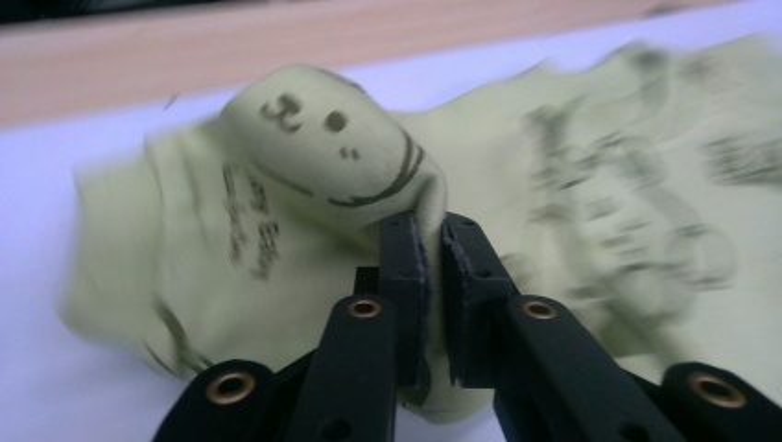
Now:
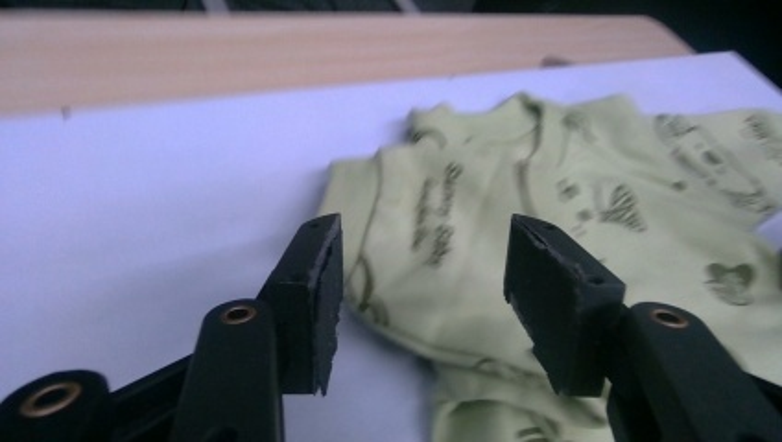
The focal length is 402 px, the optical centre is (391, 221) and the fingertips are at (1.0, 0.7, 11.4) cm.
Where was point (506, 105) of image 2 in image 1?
[612, 60]
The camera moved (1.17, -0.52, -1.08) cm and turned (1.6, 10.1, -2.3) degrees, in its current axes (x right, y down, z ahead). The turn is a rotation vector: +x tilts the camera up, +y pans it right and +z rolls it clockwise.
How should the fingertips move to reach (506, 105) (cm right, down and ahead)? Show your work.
Same point in image 1: (612, 60)
Lens distortion: small, but there's too little parallax to triangulate reliably
Depth by eye ≈ 24.4 cm
Right of the camera = (x − centre x) × depth / focal length = (506 − 391) × 24.4 / 402 = 7.0 cm
Down from the camera = (y − centre y) × depth / focal length = (105 − 221) × 24.4 / 402 = -7.0 cm
Offset = (right, down, depth) − fingertips = (7.0, -7.0, 24.4) − (1.0, 0.7, 11.4) = (6.0, -7.7, 13.0) cm
If I closed now, would that point be between the fingertips? no
